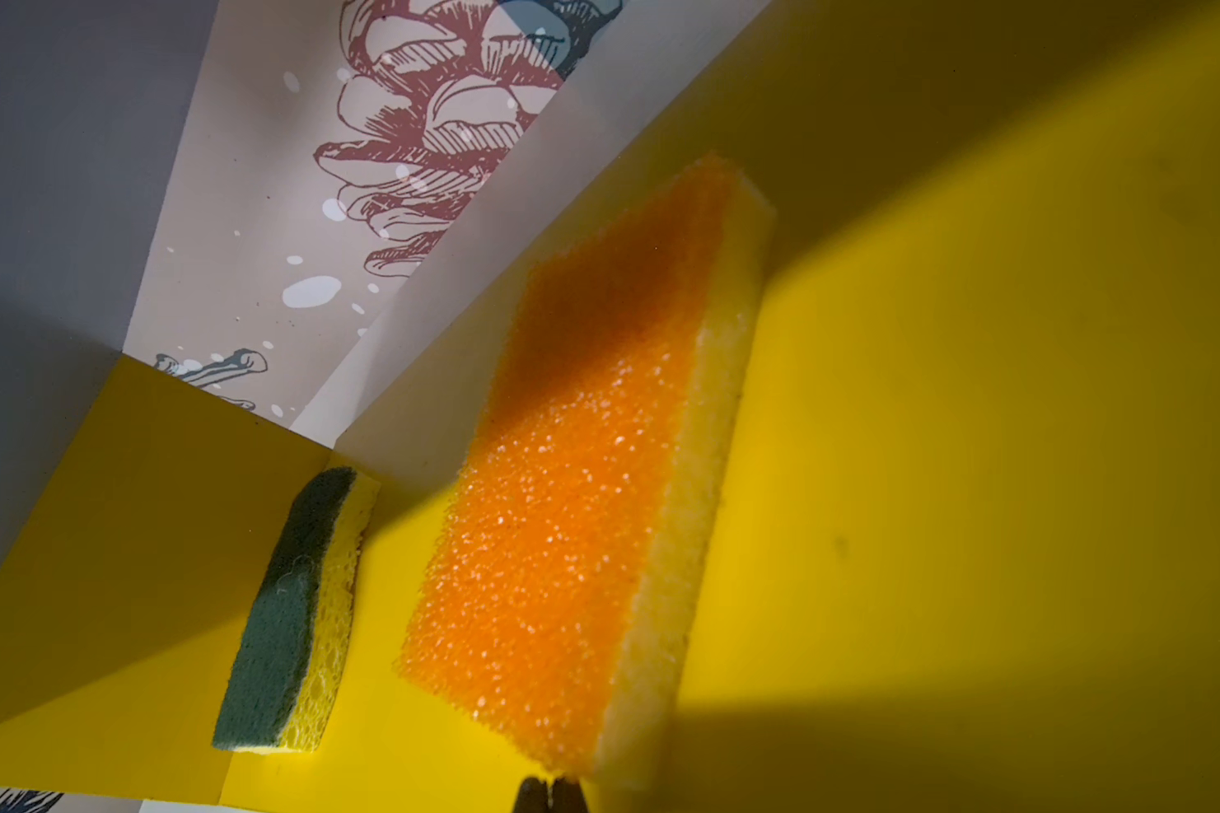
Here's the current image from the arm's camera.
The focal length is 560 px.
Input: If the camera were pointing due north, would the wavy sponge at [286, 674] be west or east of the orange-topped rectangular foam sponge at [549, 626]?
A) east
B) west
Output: B)
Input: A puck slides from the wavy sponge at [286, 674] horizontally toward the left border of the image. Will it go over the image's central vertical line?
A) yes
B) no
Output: B)
